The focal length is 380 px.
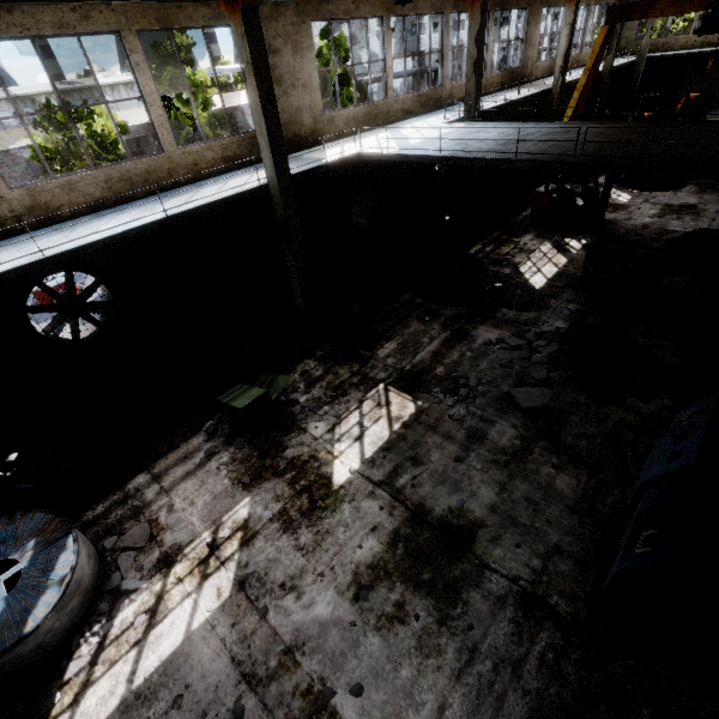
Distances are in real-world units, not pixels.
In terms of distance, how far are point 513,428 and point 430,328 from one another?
4017 millimetres

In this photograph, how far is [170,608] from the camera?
19.6ft

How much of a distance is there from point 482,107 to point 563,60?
24.1 feet

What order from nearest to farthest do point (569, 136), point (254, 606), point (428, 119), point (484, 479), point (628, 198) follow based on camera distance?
point (254, 606), point (484, 479), point (569, 136), point (428, 119), point (628, 198)

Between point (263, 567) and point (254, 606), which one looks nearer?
point (254, 606)

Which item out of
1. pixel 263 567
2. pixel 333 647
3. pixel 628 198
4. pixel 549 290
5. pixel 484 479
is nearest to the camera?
pixel 333 647

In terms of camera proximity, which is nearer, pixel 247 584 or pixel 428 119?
pixel 247 584

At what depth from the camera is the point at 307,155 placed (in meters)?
12.8

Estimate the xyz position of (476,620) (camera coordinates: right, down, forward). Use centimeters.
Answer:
(163, 364, 548)

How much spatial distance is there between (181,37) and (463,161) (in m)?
23.2

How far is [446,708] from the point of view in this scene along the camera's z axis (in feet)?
15.7

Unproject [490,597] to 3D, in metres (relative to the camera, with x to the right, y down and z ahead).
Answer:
(1.90, 3.44, 5.68)

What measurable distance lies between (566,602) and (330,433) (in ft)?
16.1

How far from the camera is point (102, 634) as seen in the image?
5771mm

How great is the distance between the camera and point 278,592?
5.98 meters

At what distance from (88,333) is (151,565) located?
7375 millimetres

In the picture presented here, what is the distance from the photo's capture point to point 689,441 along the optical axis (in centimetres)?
547

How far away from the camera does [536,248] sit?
47.6 feet

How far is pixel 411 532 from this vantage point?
653 centimetres

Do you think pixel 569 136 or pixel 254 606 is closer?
pixel 254 606

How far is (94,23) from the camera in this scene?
8.37 metres

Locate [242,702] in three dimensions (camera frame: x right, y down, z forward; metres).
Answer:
(-1.51, 4.42, 5.01)

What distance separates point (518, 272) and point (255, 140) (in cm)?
972
